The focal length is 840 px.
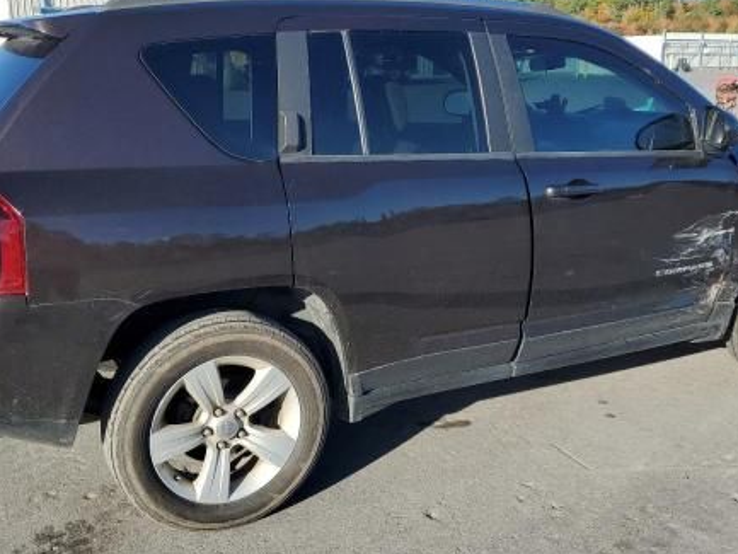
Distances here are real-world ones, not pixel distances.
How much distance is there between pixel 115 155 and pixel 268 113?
565 mm

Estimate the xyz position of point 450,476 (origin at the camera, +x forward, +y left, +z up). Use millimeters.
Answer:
(3470, -339, -823)

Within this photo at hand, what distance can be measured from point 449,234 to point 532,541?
116 centimetres

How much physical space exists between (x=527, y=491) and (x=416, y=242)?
3.65ft

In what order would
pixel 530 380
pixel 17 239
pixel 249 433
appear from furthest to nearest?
pixel 530 380 > pixel 249 433 > pixel 17 239

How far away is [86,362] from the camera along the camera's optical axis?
9.12 feet

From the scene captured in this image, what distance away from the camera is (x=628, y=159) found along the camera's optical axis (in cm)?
364

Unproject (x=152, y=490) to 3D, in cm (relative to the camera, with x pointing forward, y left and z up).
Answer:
(293, 75, -74)

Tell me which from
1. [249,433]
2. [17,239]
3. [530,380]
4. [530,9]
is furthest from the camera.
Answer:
[530,380]

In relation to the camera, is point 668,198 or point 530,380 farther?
point 530,380

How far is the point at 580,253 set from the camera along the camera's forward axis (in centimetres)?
352

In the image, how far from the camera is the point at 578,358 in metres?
3.76

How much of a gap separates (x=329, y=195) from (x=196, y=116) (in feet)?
1.74

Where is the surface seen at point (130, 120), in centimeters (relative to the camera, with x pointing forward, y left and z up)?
(276, 79, 52)

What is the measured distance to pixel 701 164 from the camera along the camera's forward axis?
3.81 metres

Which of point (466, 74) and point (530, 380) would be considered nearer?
point (466, 74)

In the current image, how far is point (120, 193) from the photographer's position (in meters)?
2.69

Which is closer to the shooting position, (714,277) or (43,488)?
(43,488)

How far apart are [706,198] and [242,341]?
226cm

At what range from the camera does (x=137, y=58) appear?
2804mm

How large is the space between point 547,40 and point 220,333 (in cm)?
188

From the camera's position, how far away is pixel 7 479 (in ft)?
11.2

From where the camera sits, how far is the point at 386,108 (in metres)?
3.19
